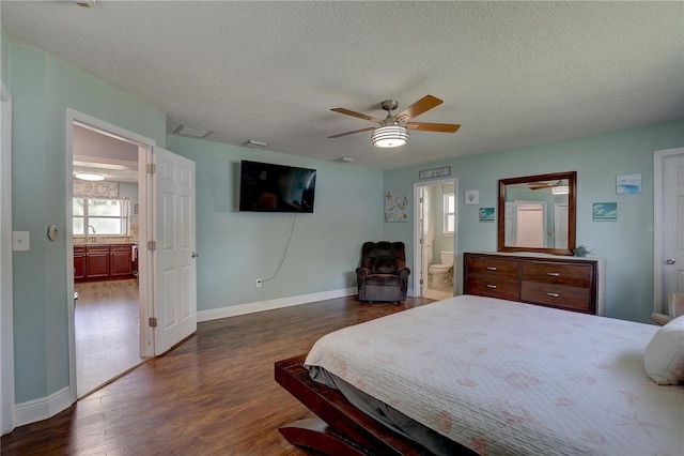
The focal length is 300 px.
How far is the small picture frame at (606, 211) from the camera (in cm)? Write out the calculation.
Opposite edges: (592, 211), (617, 211)
Actual size ≈ 29.5 cm
Apparent size = 617 - 592 = 25 px
Distance from the camera = focal length · actual size / apparent size = 300 · 29.5 / 25 = 354.0 cm
